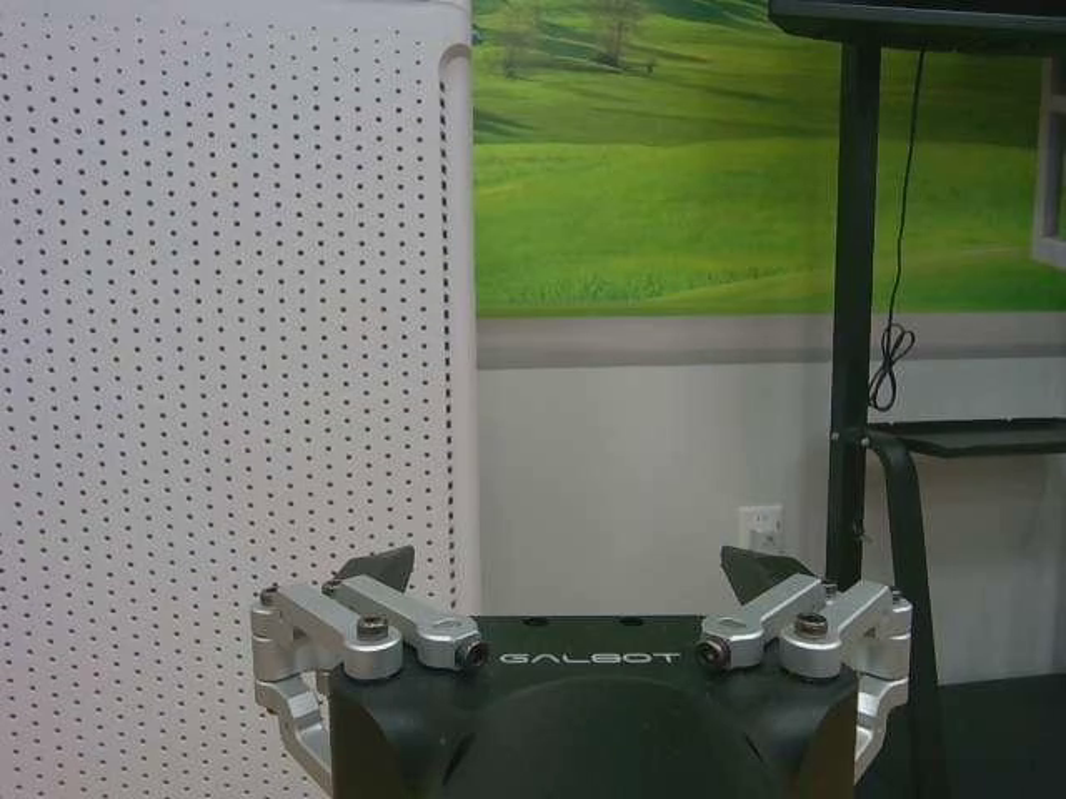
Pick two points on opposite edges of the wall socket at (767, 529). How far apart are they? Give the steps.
True size ≈ 7.8 cm
Endpoints: (740, 529), (783, 529)
Size in the image = 783 − 740 = 43 px
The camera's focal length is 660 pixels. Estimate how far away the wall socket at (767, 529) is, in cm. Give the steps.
Depth = focal length × true size / size in the image = 660 × 7.8 / 43 = 119.7 cm
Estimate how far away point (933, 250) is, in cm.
118.1
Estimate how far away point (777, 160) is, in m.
1.14
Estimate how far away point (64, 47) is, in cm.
52.4
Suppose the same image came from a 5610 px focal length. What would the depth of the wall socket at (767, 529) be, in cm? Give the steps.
Depth = focal length × true size / size in the image = 5610 × 7.8 / 43 = 1017.6 cm
